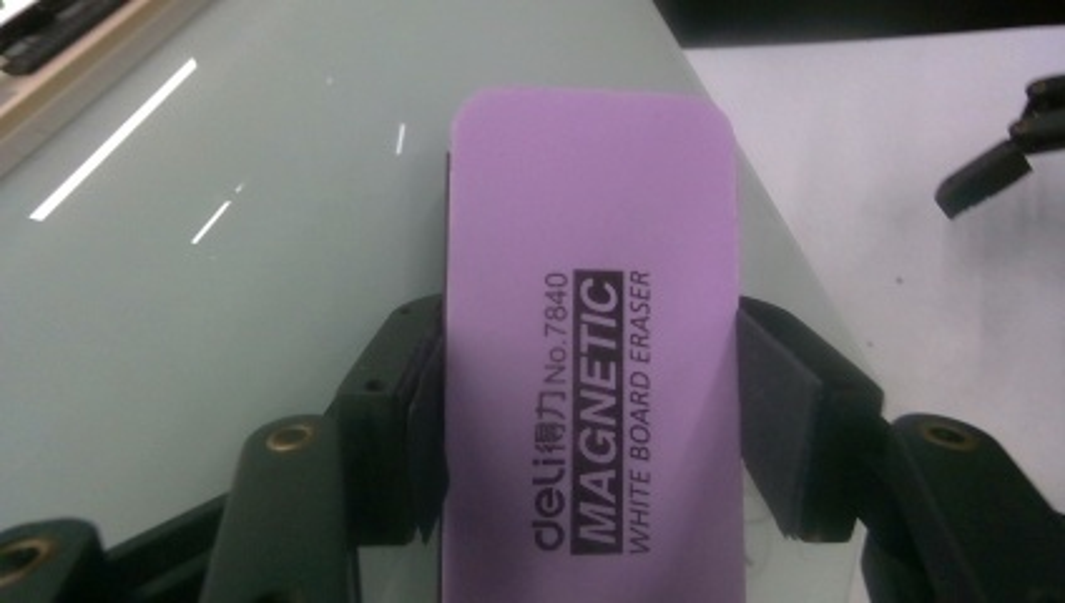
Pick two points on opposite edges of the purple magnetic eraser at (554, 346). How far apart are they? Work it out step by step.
Real size ~ 4.3 cm
Edge pixels: (448, 346), (732, 346)
Size in the image = 732 - 448 = 284 px
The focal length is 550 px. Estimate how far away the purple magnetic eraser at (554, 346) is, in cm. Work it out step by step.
Depth = focal length * real size / size in the image = 550 * 4.3 / 284 = 8.3 cm
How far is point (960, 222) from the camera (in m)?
0.320
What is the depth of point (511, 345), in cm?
8.0
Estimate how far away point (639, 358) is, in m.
0.081
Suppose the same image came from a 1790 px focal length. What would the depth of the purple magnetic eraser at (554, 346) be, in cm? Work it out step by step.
Depth = focal length * real size / size in the image = 1790 * 4.3 / 284 = 27.1 cm
